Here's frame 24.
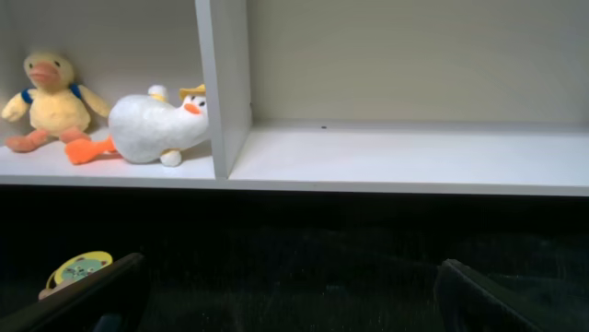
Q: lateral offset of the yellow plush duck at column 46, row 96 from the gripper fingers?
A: 0.319 m left.
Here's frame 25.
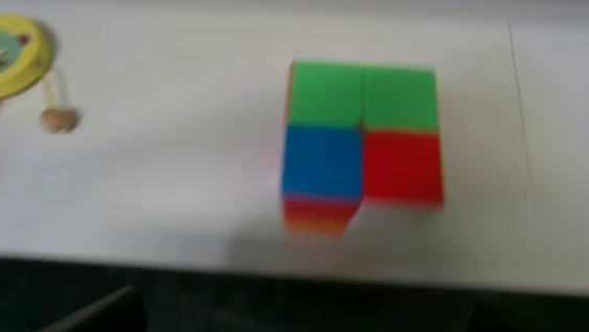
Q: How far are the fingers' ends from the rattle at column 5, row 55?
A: 0.193 m.
